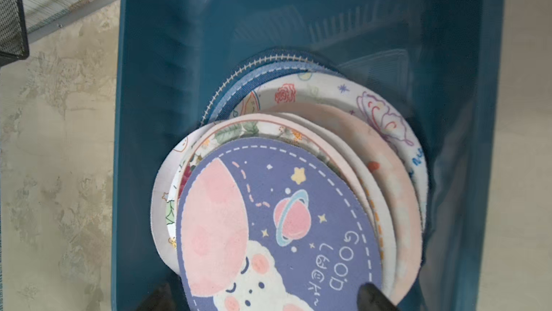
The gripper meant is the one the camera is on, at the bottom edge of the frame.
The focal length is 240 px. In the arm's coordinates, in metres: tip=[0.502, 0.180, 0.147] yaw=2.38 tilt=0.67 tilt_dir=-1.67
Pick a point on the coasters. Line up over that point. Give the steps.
Coasters: at (279, 241)
Going straight down, the gripper lands at: (319, 246)
Gap right in the image ≈ -0.030 m
Gap up in the image ≈ 0.001 m
Image right, in the arm's axes = (cos(yaw), sin(yaw)) = (cos(2.38), sin(2.38)) = (-0.724, 0.690)
Image up, in the arm's axes = (-sin(yaw), cos(yaw)) = (-0.690, -0.724)
Move = gap right × image right + gap up × image up = -0.030 × (-0.724, 0.690) + 0.001 × (-0.690, -0.724) = (0.021, -0.021) m
New position = tip + move = (0.502, 0.180) + (0.021, -0.021) = (0.523, 0.159) m
Length of the move = √(0.021² + (-0.021)²) = 0.030 m
Lined up to begin with (within 0.02 m)? 0.030 ≥ 0.02, so no
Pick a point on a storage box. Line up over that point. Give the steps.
Storage box: at (154, 59)
Going straight down, the gripper lands at: (319, 246)
Gap right in the image ≈ -0.153 m
Gap up in the image ≈ 0.149 m
Image right, in the arm's axes = (cos(yaw), sin(yaw)) = (cos(2.38), sin(2.38)) = (-0.724, 0.690)
Image up, in the arm's axes = (-sin(yaw), cos(yaw)) = (-0.690, -0.724)
Move = gap right × image right + gap up × image up = -0.153 × (-0.724, 0.690) + 0.149 × (-0.690, -0.724) = (0.008, -0.213) m
New position = tip + move = (0.502, 0.180) + (0.008, -0.213) = (0.510, -0.033) m
Length of the move = √(0.008² + (-0.213)²) = 0.213 m
Lined up to begin with (within 0.02 m)? 0.213 ≥ 0.02, so no
